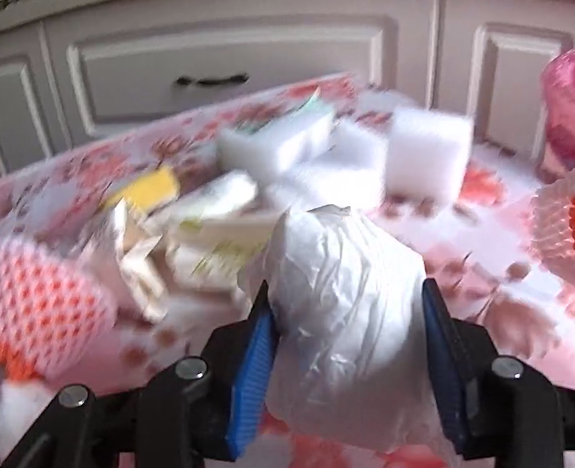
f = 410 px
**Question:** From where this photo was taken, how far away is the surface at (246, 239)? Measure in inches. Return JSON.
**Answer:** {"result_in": 9.6}

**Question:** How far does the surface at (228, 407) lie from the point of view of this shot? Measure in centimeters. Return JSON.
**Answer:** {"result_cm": 7.5}

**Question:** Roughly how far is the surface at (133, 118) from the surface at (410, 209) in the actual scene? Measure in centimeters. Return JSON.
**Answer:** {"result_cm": 60.6}

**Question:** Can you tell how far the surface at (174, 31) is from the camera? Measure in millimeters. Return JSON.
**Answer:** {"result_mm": 604}

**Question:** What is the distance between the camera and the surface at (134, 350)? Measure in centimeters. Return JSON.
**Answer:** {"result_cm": 23.3}

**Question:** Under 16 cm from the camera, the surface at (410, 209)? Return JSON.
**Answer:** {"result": false}

